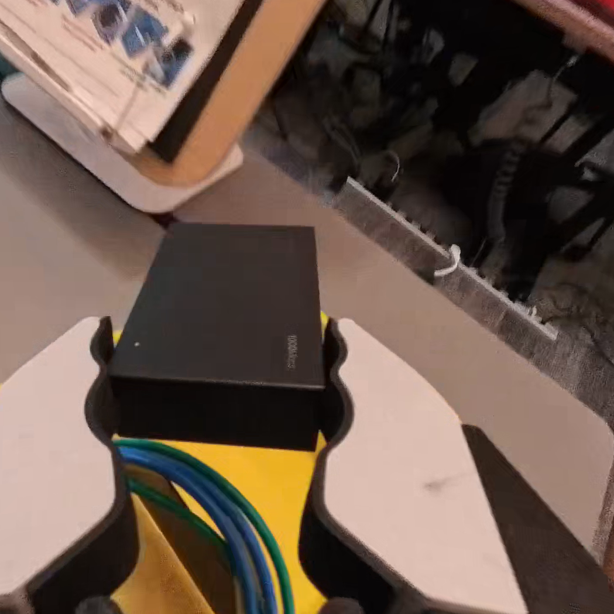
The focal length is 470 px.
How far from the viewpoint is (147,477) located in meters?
0.243

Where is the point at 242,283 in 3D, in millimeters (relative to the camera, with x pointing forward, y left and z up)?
(140, 21, 6)

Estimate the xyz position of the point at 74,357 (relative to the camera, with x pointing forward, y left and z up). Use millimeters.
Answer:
(99, 54, -12)

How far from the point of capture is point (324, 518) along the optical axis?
0.071m

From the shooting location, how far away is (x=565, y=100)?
2952 mm

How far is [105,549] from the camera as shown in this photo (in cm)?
6.2

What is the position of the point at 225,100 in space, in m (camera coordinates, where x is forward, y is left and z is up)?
(0.327, 0.060, 0.135)

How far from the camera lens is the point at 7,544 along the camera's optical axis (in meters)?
0.057

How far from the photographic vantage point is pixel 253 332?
0.121 m

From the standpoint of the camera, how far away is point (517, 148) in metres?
1.515

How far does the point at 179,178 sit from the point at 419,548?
1.069ft

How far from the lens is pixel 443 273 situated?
1.716 metres

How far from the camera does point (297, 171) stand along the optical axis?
5.768 ft
